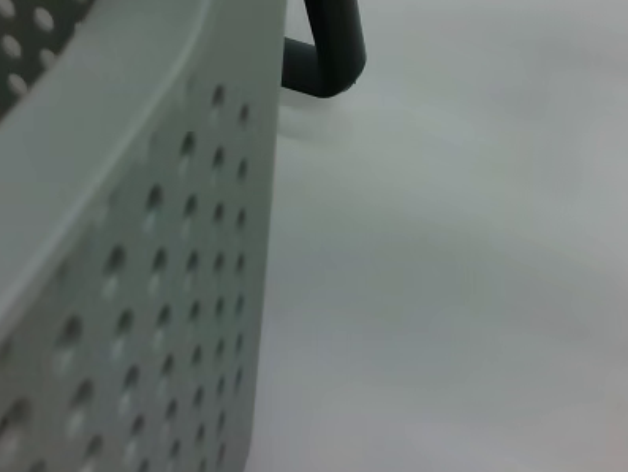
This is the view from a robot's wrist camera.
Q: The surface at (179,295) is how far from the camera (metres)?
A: Looks like 0.126 m.
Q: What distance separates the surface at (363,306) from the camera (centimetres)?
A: Estimated at 26.8 cm.
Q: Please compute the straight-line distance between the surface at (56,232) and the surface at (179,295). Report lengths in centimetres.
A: approx 6.1 cm
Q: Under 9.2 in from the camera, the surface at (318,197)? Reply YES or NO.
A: NO.
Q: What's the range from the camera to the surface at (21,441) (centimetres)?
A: Roughly 8.8 cm from the viewpoint.
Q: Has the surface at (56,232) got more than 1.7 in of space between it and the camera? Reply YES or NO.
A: YES.
